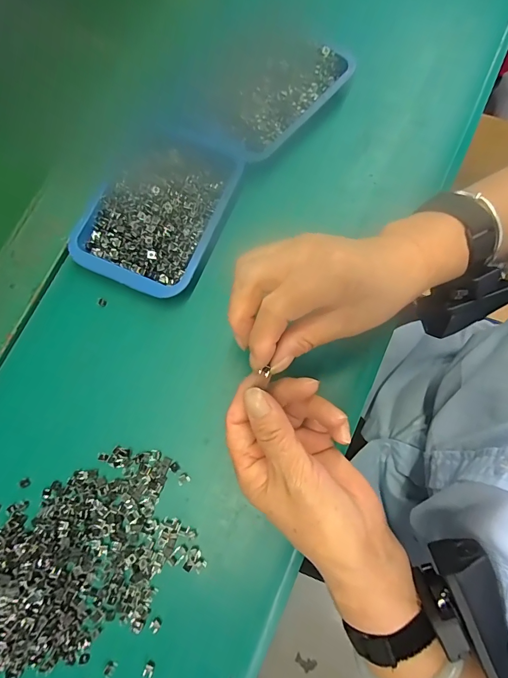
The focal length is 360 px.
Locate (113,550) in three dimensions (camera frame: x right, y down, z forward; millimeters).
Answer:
(-109, 165, 284)

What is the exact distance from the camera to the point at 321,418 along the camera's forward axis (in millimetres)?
239

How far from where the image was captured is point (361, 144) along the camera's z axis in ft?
1.152

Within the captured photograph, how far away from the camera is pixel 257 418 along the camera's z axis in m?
0.219

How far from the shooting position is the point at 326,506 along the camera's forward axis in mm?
200

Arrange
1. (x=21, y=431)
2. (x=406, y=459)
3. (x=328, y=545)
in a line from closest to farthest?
(x=328, y=545) < (x=21, y=431) < (x=406, y=459)

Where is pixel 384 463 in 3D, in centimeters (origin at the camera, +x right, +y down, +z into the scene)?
(14.4, 13.7, 40.2)

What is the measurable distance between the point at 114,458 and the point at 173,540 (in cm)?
8.0

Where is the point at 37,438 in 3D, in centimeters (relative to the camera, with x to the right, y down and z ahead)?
(-18.3, 8.4, 30.9)

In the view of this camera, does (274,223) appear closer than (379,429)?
Yes

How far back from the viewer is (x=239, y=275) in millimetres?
206

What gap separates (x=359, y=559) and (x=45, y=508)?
243 mm

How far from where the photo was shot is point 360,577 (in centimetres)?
20.4

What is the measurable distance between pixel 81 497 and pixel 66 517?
0.017m

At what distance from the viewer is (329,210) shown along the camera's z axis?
34.0 cm

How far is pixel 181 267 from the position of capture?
325 mm

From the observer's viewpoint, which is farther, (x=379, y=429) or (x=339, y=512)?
(x=379, y=429)

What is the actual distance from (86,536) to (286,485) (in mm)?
184

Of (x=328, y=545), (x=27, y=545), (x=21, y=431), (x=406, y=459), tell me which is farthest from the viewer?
(x=406, y=459)

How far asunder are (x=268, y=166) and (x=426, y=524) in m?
0.334

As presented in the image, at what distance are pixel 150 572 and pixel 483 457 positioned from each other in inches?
10.01

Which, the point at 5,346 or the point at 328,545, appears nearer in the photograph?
the point at 328,545

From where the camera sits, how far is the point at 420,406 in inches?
15.83
